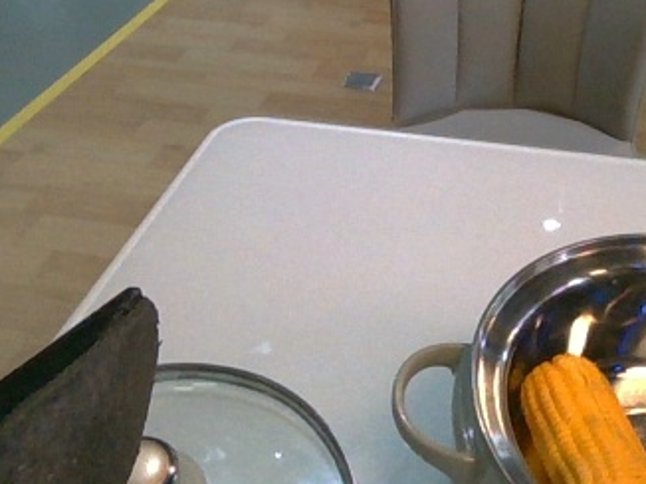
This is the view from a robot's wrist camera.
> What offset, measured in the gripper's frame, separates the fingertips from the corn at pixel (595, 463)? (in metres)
right by 0.081 metres, down by 0.243 metres and forward by 0.172 metres
